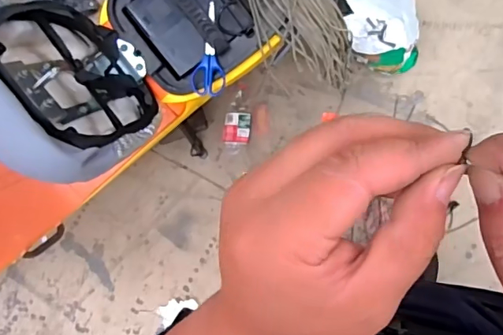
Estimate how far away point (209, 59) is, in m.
0.856
